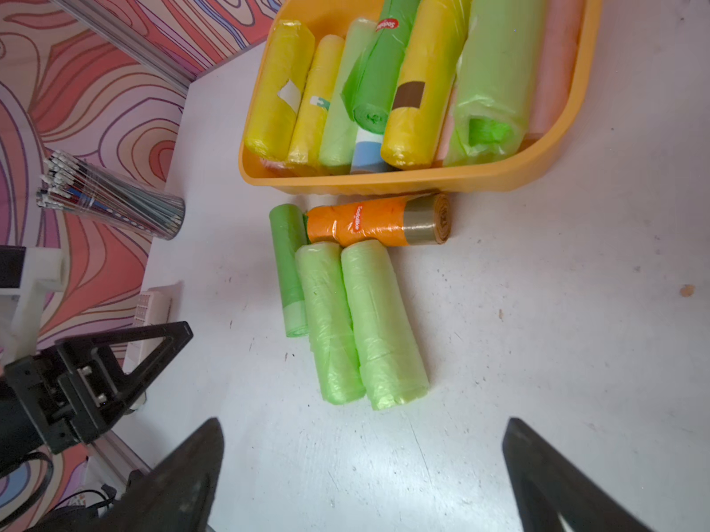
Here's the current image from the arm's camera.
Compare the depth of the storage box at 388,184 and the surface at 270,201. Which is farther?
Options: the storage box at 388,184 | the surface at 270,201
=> the surface at 270,201
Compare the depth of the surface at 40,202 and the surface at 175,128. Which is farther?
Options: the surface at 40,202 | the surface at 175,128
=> the surface at 175,128
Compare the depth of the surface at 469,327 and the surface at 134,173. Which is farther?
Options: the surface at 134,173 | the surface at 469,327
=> the surface at 134,173
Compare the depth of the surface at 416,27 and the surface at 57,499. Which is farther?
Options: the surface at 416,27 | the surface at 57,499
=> the surface at 57,499
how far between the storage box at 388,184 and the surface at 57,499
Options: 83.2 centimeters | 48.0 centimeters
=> 83.2 centimeters
